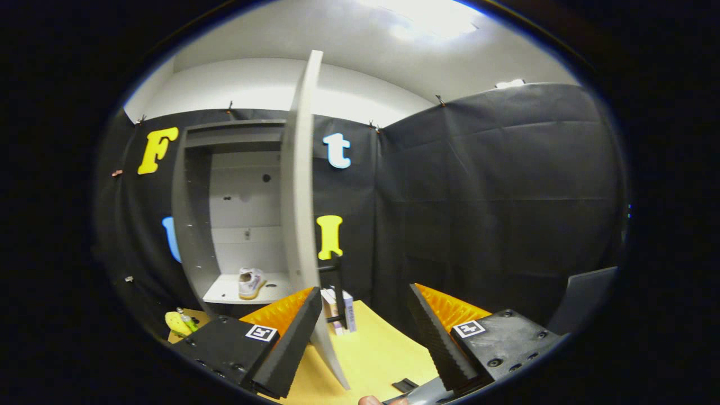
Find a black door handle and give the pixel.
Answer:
(336, 287)

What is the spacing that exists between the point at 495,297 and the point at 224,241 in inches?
45.90

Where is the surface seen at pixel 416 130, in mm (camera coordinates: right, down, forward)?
(282, -497, 898)

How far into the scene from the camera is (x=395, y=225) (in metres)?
1.001

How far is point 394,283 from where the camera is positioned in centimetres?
97.0

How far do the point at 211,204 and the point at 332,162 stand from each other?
2.141ft

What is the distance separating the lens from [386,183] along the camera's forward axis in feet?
3.447

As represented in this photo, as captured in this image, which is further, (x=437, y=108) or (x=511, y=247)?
(x=437, y=108)

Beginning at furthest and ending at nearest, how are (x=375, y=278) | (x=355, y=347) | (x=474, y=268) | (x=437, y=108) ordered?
(x=375, y=278), (x=437, y=108), (x=474, y=268), (x=355, y=347)

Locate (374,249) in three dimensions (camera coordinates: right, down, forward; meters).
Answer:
(0.054, 0.268, 1.063)

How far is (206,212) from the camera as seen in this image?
531 mm

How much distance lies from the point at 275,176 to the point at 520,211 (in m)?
0.993

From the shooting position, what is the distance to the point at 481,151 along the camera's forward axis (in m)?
0.623

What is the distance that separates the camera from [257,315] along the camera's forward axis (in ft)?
0.279

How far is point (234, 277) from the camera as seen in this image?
1.901ft

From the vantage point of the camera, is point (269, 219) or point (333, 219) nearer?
point (269, 219)

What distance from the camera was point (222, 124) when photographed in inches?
14.20

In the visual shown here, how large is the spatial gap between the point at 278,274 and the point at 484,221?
0.879m
